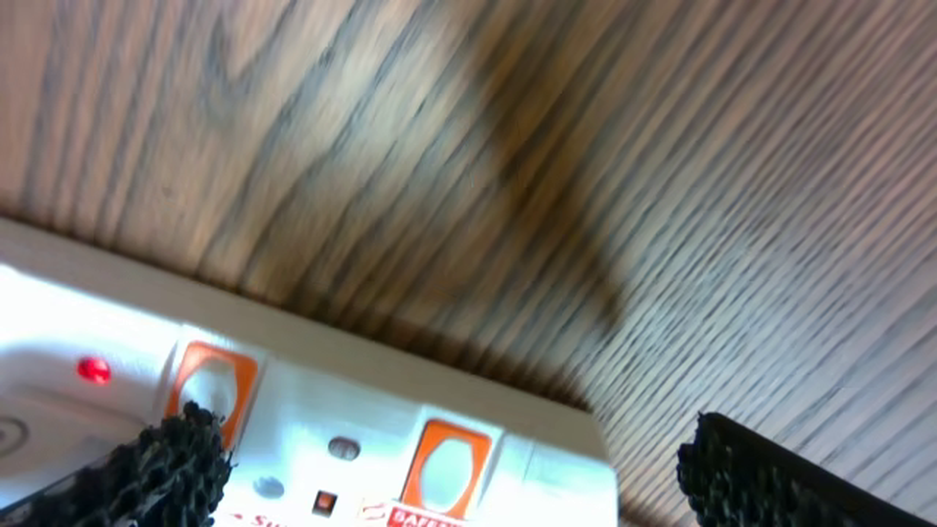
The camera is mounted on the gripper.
Lining the jaws up with the small red light requires a translation of 7.8 cm to the left and 1.0 cm up.
The sideways and vertical offset from the gripper's axis to the orange-framed switch at x=450, y=441 is 0.3 cm to the left and 1.0 cm down.
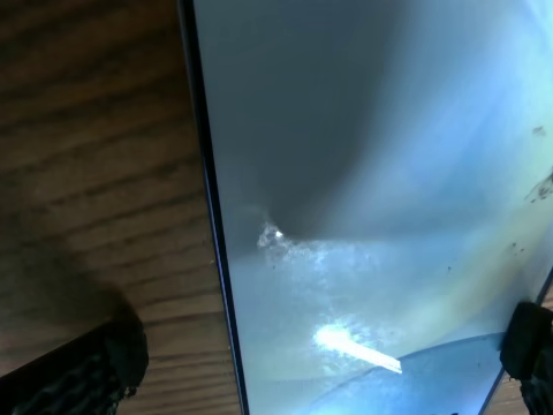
Lining the jaws up with the phone requires a translation of 2.1 cm to the right and 5.6 cm up.
